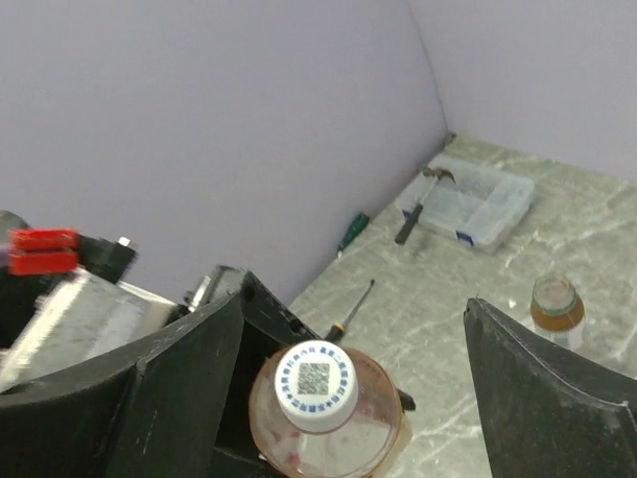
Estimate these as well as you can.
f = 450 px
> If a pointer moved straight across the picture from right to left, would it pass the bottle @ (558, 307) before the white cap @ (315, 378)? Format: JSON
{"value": "yes"}
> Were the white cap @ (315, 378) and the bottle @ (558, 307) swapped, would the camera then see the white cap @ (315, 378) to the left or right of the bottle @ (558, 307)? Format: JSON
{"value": "right"}
